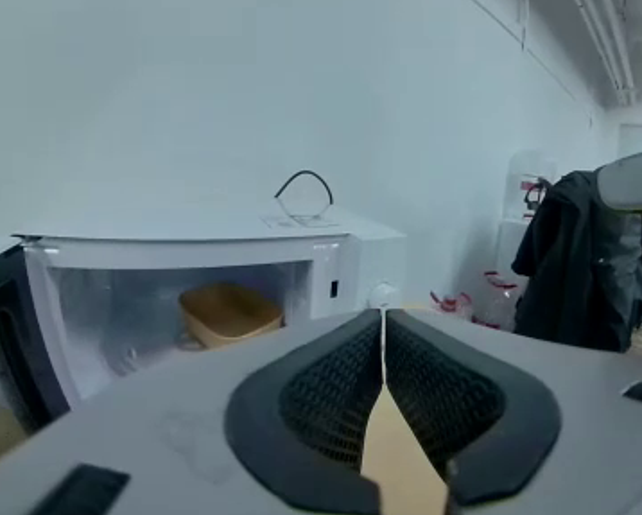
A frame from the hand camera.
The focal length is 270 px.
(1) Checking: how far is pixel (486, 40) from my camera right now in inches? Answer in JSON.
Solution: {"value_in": 38.5}
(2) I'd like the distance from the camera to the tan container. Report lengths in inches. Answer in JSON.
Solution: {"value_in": 19.2}
